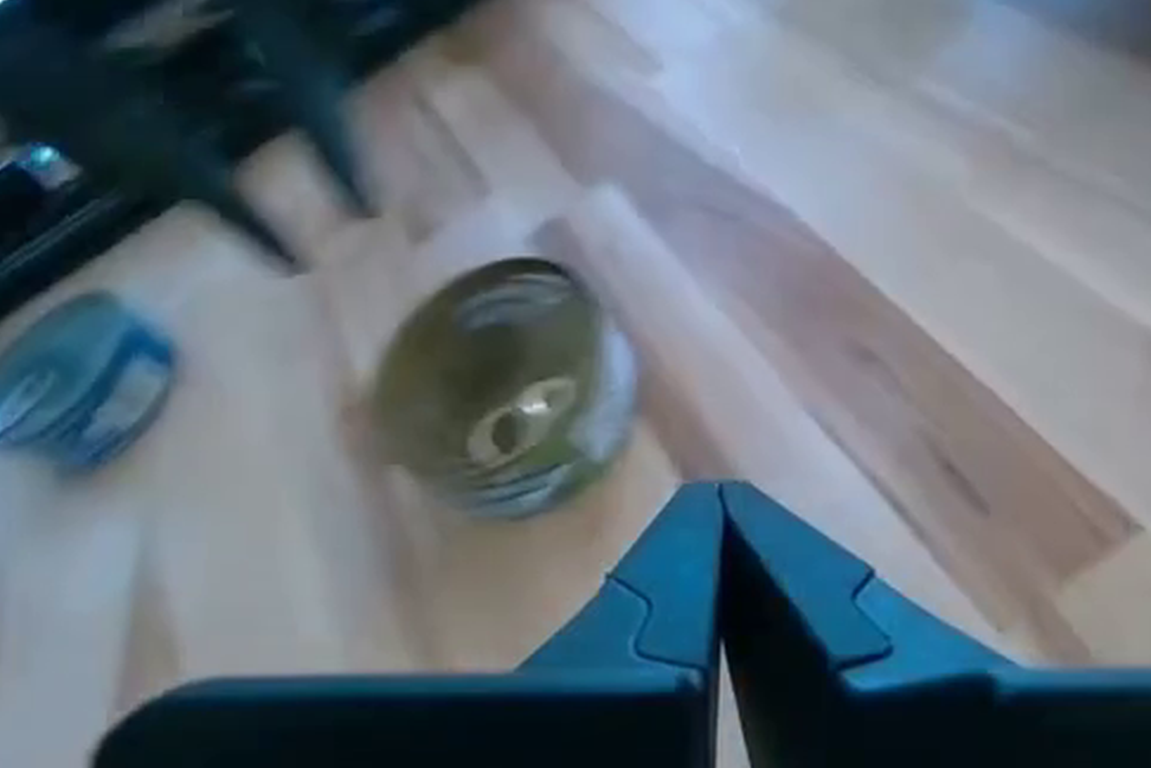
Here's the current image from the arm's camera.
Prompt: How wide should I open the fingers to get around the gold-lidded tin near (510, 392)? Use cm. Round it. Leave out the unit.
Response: 8

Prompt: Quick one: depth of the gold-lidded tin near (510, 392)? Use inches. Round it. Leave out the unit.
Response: 11

